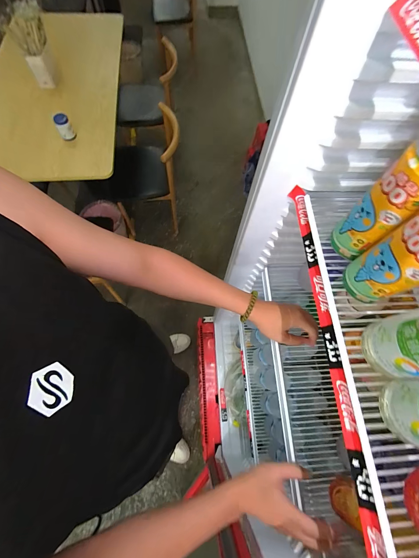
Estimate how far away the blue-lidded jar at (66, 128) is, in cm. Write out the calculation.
Edges: (57, 113), (71, 141)
True size ≈ 12.9 cm
Size in pixels = √((71 - 57)² + (141 - 113)²) = 31 px
Focal length ≈ 250 px
Depth = focal length × true size / size in pixels = 250 × 12.9 / 31 = 104.0 cm
